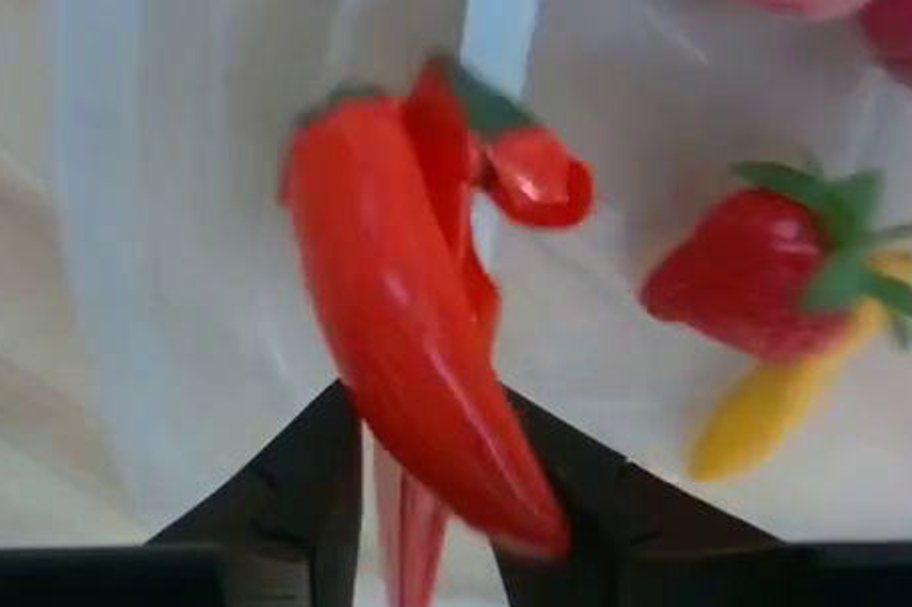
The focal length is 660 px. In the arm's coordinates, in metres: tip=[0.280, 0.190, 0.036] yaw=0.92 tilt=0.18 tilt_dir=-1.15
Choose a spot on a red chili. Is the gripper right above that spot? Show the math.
Red chili: pixel (414, 360)
Where the gripper would land: (432, 288)
Gap right in the image ≈ -0.004 m
Gap up in the image ≈ 0.026 m (measured in the arm's xy plane; from this camera angle, the point appears below the landing spot)
Image right, in the arm's axes = (cos(yaw), sin(yaw)) = (cos(0.92), sin(0.92)) = (0.606, 0.796)
Image up, in the arm's axes = (-sin(yaw), cos(yaw)) = (-0.796, 0.606)
Move = gap right × image right + gap up × image up = -0.004 × (0.606, 0.796) + 0.026 × (-0.796, 0.606) = (-0.023, 0.013) m
Goal = tip + move = (0.280, 0.190) + (-0.023, 0.013) = (0.257, 0.203) m
Length of the move = √((-0.023)² + 0.013²) = 0.026 m
Lined up (within 0.02 m)? 0.026 ≥ 0.02, so no
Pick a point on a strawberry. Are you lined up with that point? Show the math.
Strawberry: pixel (756, 278)
Where the gripper would land: (432, 288)
Gap right in the image ≈ 0.055 m
Gap up in the image ≈ 0.018 m
Image right, in the arm's axes = (cos(yaw), sin(yaw)) = (cos(0.92), sin(0.92)) = (0.606, 0.796)
Image up, in the arm's axes = (-sin(yaw), cos(yaw)) = (-0.796, 0.606)
Move = gap right × image right + gap up × image up = 0.055 × (0.606, 0.796) + 0.018 × (-0.796, 0.606) = (0.019, 0.055) m
Goal = tip + move = (0.280, 0.190) + (0.019, 0.055) = (0.299, 0.245) m
Length of the move = √(0.019² + 0.055²) = 0.058 m
Lined up (within 0.02 m)? 0.058 ≥ 0.02, so no
